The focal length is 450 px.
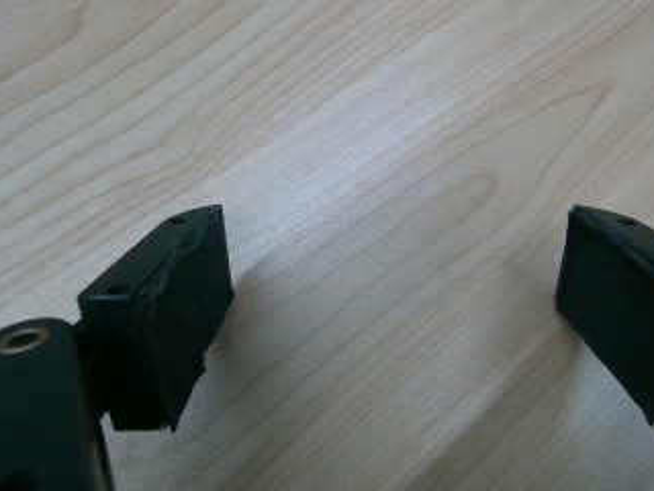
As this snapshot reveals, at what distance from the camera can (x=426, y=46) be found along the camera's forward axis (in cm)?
13.9

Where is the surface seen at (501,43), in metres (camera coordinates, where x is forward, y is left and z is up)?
(0.137, -0.056, 0.064)

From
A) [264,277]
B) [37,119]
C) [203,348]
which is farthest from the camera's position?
[37,119]

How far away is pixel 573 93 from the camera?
128 millimetres

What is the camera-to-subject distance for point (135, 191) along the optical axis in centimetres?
12.4

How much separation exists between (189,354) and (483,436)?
64 millimetres

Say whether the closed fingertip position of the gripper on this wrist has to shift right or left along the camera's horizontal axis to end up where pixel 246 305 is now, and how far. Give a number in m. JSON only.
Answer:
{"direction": "left", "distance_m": 0.039}

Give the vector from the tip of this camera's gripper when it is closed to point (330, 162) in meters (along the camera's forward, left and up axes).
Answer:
(0.013, 0.018, 0.025)

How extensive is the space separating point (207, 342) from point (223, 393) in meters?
0.022

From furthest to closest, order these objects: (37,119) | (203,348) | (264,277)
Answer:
(37,119) → (264,277) → (203,348)

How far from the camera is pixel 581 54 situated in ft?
0.439

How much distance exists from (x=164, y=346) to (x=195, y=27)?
4.57 inches

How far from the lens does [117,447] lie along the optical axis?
0.100m

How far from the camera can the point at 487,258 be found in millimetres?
110

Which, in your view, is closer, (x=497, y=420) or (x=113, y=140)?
(x=497, y=420)

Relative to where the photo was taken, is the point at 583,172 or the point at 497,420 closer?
the point at 497,420

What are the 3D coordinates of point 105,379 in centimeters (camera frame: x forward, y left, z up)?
(6.9, 3.3, -2.0)

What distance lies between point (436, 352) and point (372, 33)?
10.2 cm

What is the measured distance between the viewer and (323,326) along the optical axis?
0.106m

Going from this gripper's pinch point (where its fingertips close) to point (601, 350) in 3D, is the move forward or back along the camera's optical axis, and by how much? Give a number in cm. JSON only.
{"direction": "back", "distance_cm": 3.3}

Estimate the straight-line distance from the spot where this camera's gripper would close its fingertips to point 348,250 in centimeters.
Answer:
1.4

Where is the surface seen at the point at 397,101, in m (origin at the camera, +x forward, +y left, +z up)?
(0.131, -0.021, 0.043)

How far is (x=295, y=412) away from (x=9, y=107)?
0.123 meters

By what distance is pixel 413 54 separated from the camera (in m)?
0.138

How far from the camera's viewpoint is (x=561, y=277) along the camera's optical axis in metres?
0.102

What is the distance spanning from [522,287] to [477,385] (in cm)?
2.7

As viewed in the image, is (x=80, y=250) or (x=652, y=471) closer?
(x=652, y=471)
